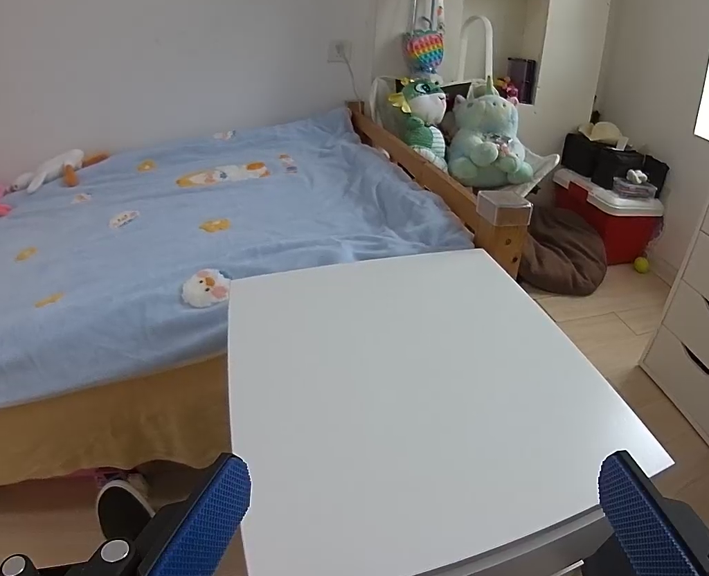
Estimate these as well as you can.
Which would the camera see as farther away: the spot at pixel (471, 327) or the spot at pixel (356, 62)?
The spot at pixel (356, 62)

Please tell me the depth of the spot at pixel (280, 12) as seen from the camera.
130.4 centimetres

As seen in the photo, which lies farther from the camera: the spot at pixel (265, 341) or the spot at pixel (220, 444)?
The spot at pixel (220, 444)

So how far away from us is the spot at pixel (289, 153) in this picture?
130.7 centimetres

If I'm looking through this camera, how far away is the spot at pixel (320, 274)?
52.8 centimetres

